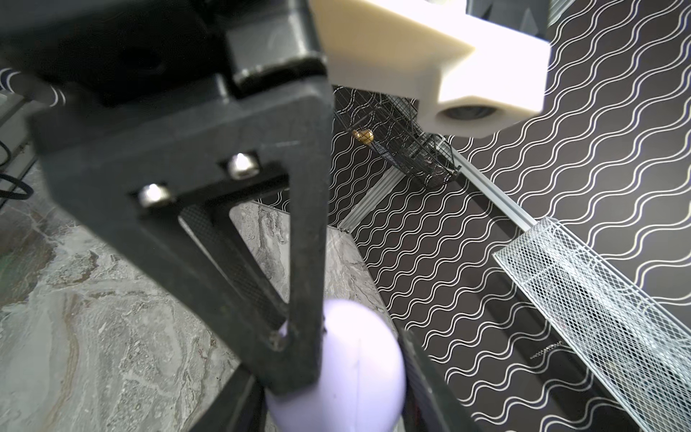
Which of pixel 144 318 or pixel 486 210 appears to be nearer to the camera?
pixel 144 318

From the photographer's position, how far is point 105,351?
0.258 metres

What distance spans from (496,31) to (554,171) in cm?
64.3

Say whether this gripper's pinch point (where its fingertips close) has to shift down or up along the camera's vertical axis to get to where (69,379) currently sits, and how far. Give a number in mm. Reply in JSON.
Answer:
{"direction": "down", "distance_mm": 102}

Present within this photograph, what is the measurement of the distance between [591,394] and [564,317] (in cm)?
18.9

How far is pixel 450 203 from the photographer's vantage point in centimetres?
67.4

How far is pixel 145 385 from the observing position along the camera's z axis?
0.855 feet

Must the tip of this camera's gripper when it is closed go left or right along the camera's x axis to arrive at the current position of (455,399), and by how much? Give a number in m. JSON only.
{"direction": "right", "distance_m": 0.034}

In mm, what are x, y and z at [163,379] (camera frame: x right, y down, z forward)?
(-192, 181, 273)

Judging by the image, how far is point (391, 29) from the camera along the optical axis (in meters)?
0.067

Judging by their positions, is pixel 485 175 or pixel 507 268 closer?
pixel 507 268

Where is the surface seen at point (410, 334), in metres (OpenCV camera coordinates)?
(0.029, 0.044, 0.090)

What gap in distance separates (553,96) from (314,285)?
0.775 metres

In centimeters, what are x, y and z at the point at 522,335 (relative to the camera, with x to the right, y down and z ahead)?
(39.4, 24.4, 50.0)

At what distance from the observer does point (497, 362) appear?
0.515 meters

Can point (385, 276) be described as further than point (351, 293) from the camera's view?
Yes

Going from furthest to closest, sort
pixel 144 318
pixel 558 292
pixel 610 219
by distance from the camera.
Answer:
pixel 610 219, pixel 558 292, pixel 144 318

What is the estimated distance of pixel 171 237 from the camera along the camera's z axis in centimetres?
6.1

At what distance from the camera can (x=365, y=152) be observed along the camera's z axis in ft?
2.352

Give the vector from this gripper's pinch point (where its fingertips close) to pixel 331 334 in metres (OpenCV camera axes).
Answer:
(0.001, -0.012, -0.016)

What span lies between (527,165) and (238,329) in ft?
2.343

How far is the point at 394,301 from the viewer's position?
0.712 metres

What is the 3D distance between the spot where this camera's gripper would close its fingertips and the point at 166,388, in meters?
0.290

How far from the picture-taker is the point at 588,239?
471 millimetres

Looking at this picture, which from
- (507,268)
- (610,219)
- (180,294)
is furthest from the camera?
(610,219)

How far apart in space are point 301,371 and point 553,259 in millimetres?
487

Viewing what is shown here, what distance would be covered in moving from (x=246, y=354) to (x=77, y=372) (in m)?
0.303
